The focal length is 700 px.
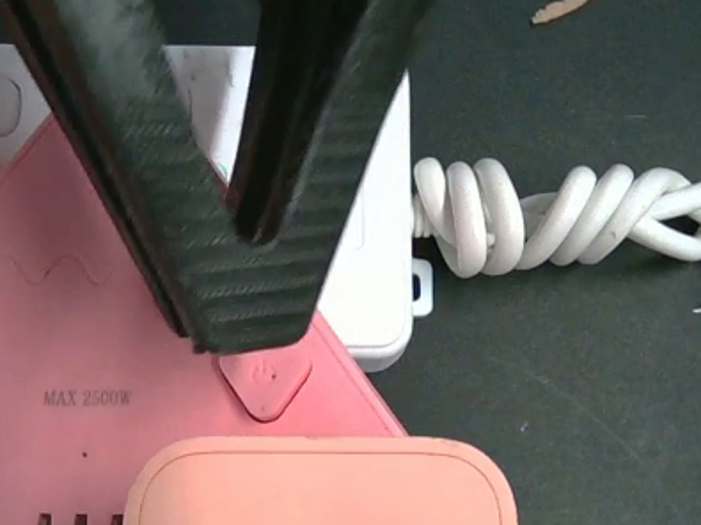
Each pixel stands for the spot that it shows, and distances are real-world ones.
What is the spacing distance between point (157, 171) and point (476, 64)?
0.497ft

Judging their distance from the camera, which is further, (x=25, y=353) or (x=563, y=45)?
(x=563, y=45)

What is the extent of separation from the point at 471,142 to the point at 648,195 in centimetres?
5.3

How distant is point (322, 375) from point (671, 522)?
0.12 meters

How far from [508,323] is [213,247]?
0.12 metres

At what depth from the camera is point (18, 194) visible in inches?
5.14

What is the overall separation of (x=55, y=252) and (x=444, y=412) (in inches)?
4.16

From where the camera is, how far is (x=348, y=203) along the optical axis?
9.7 cm

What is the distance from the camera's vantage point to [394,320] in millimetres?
156

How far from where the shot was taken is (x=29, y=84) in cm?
16.8

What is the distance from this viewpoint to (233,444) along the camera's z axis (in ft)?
0.24

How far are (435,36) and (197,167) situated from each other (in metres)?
0.15

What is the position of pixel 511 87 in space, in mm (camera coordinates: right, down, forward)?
(47, -51, 212)

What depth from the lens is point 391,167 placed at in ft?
0.55

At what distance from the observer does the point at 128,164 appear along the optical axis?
0.08 m

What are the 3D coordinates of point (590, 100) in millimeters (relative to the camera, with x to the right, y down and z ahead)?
(70, -47, 213)

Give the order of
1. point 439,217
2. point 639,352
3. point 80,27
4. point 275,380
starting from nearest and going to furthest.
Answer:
1. point 80,27
2. point 275,380
3. point 439,217
4. point 639,352

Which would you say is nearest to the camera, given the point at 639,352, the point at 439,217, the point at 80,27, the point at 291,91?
the point at 80,27

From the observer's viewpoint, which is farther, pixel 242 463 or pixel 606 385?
pixel 606 385

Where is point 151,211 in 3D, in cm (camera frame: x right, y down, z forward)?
(-2.4, -0.6, 8.5)

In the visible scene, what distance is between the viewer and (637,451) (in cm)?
18.3

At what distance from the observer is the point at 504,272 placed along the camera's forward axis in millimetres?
177

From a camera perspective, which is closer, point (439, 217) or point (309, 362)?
point (309, 362)
